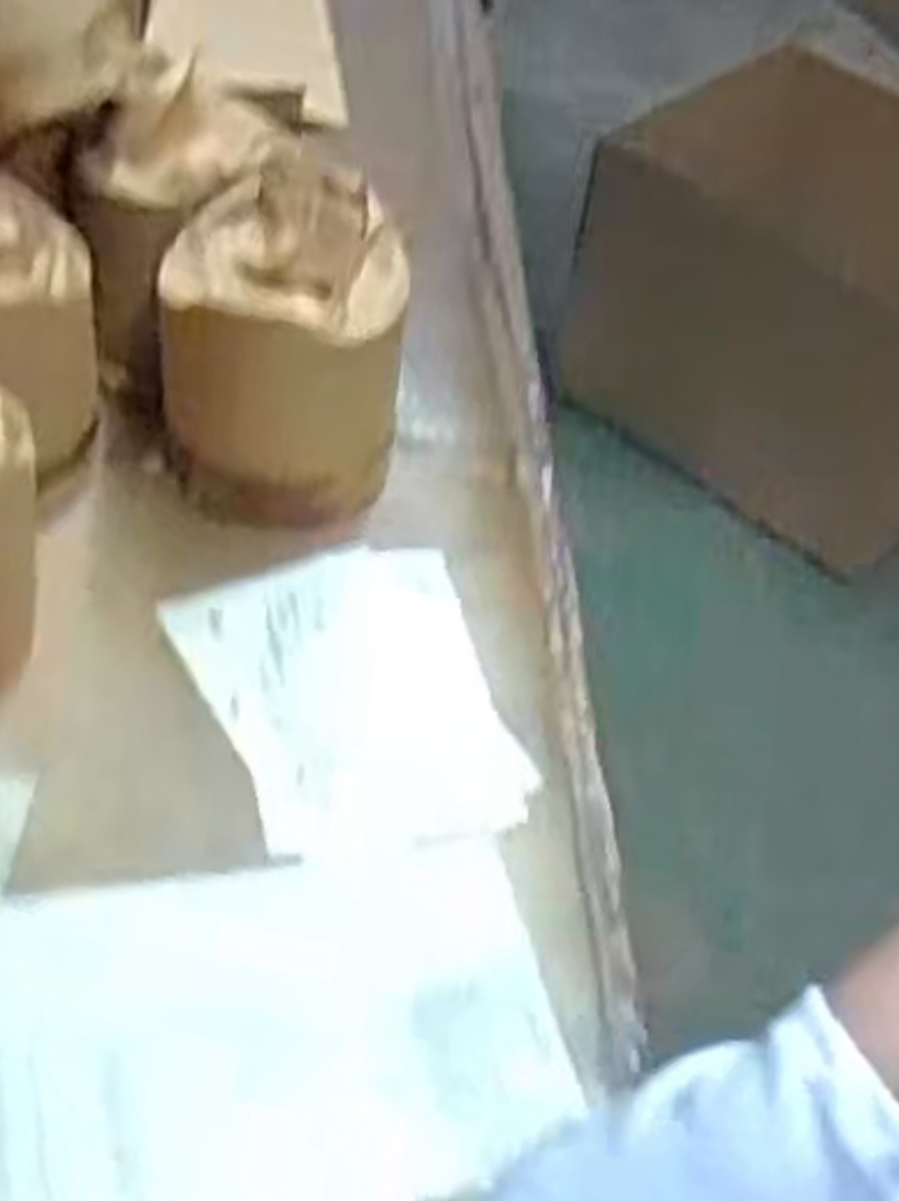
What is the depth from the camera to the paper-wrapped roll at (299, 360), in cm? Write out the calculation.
Edges: (299, 144), (260, 524)
Actual size parallel to the image plane ≈ 16.5 cm
Apparent size = √((299 - 260)² + (524 - 144)²) = 382 px
Focal length ≈ 1580 px
Depth = focal length · actual size / apparent size = 1580 · 16.5 / 382 = 68.2 cm
